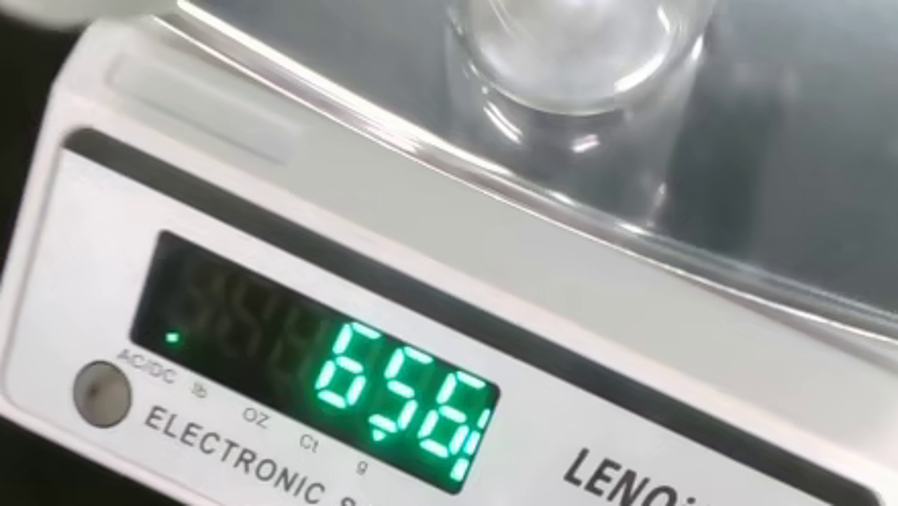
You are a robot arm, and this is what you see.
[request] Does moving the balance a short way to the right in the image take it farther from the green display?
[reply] Yes
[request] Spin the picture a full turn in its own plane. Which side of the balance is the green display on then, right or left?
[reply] Left
